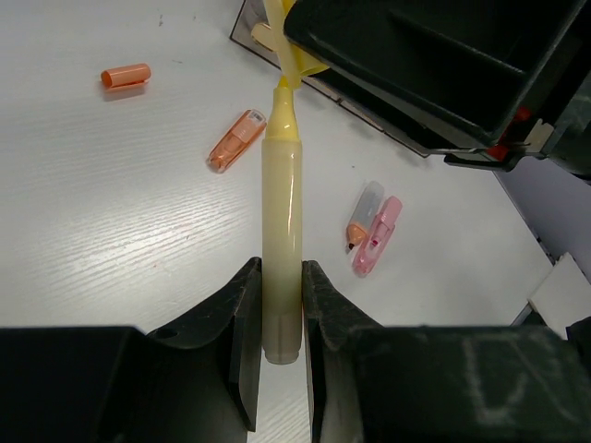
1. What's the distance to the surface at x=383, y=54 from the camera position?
Around 11.8 centimetres.
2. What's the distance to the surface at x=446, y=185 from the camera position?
Around 52.7 centimetres.
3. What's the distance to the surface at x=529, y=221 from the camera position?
Around 65.3 centimetres.
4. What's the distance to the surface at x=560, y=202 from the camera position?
Around 60.8 centimetres.
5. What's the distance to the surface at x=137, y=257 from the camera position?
Around 28.0 centimetres.
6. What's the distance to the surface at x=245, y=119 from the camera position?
Around 37.0 centimetres.
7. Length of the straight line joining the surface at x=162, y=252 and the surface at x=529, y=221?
About 64.3 centimetres apart.
